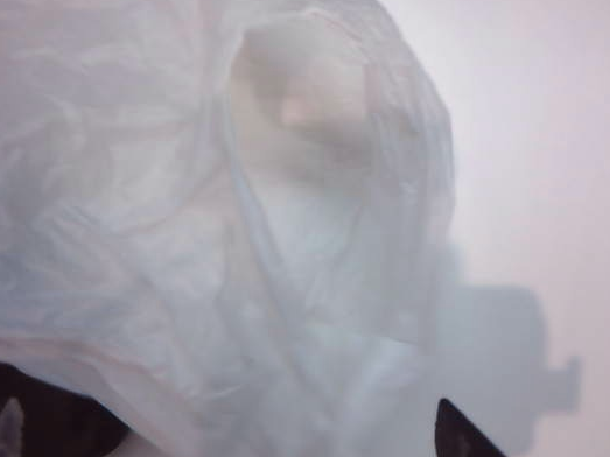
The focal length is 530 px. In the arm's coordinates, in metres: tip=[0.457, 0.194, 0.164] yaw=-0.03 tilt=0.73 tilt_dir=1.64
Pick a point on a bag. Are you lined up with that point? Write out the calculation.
Bag: pixel (153, 182)
Going straight down, the gripper lands at: (282, 351)
Offset right in the picture ≈ -0.053 m
Offset up in the picture ≈ 0.066 m
Picture right, in the arm's axes = (cos(yaw), sin(yaw)) = (cos(-0.03), sin(-0.03)) = (1.000, -0.030)
Picture up, in the arm's axes = (-sin(yaw), cos(yaw)) = (0.030, 1.000)
Move = offset right * picture right + offset up * picture up = -0.053 * (1.000, -0.030) + 0.066 * (0.030, 1.000) = (-0.051, 0.068) m
Target = tip + move = (0.457, 0.194) + (-0.051, 0.068) = (0.406, 0.262) m
Distance to move = sqrt((-0.051)^2 + 0.068^2) = 0.085 m
Lined up (within 0.02 m)? 0.085 >= 0.02, so no
